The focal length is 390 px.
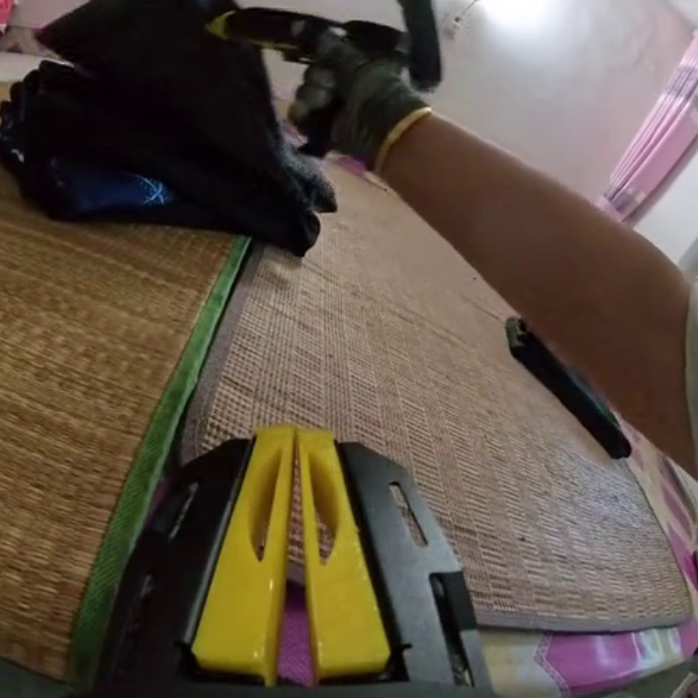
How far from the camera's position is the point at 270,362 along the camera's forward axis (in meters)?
0.339

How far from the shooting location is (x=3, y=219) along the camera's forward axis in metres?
0.274

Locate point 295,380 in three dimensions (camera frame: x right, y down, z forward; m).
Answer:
(-0.047, 0.027, 0.340)

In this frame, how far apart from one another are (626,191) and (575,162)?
0.328 metres

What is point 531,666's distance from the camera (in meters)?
0.252

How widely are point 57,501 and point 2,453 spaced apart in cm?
4.1

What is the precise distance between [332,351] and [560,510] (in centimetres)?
36.2

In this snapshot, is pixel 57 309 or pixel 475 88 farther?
pixel 475 88

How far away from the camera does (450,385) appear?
1.689ft

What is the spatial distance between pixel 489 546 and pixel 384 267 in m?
0.543

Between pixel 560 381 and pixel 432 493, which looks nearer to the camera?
pixel 432 493

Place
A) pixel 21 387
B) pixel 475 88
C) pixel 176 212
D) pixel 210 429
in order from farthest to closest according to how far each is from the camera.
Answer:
pixel 475 88 > pixel 176 212 > pixel 210 429 > pixel 21 387

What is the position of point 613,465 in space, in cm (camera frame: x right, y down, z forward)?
(57.6, 22.2, 72.0)

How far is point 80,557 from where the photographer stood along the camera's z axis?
13.4 cm

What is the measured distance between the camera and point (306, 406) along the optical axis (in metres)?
0.321

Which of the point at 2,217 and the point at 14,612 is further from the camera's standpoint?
the point at 2,217

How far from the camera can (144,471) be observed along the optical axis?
7.41 inches

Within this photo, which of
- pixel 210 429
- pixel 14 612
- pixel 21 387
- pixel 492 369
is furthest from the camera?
pixel 492 369

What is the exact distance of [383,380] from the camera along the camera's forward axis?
16.71 inches

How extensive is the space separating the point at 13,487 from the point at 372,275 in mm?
594

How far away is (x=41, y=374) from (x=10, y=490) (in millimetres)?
80

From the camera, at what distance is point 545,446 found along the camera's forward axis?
0.561 metres

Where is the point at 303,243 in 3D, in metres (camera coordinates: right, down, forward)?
(-0.058, -0.141, 0.518)
